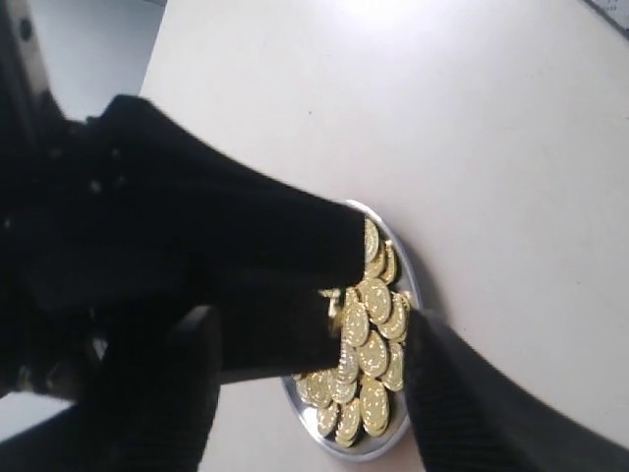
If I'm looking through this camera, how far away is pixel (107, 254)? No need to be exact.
approximately 12 cm
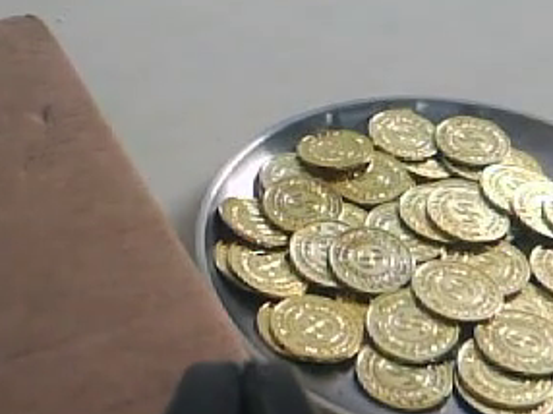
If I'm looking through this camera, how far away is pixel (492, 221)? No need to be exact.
approximately 40 cm
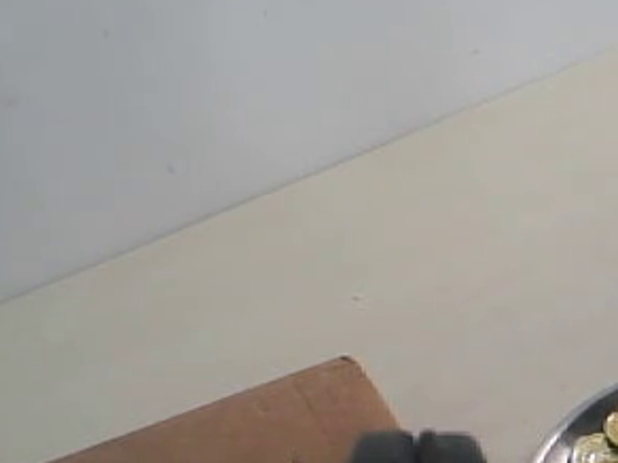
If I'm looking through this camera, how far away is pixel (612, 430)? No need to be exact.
approximately 47 cm
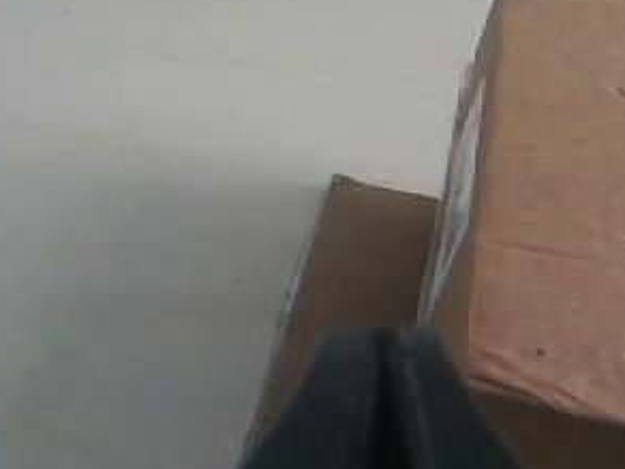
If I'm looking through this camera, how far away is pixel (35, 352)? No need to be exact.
approximately 36 cm
